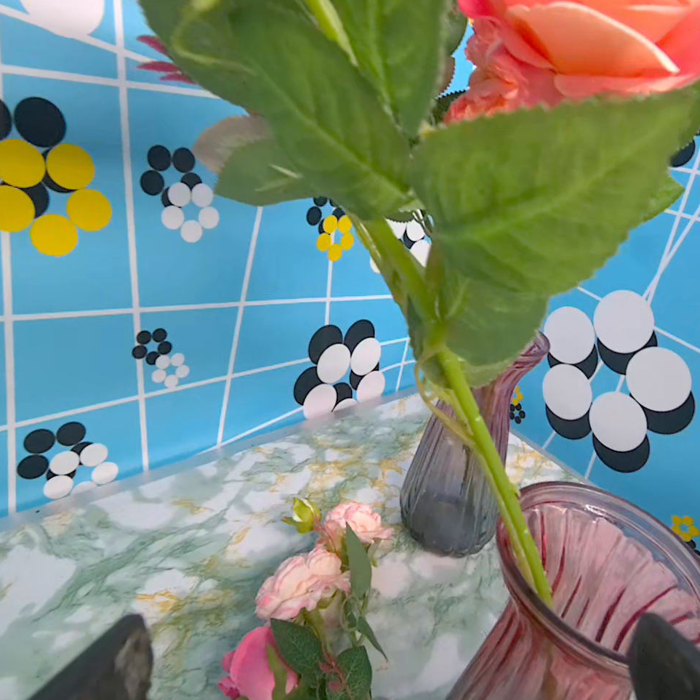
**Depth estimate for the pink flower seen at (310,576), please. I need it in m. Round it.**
around 0.38 m

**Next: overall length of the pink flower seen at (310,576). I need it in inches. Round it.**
around 3 in

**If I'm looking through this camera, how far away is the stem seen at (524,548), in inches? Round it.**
around 8 in

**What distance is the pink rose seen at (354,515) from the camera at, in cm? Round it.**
around 43 cm

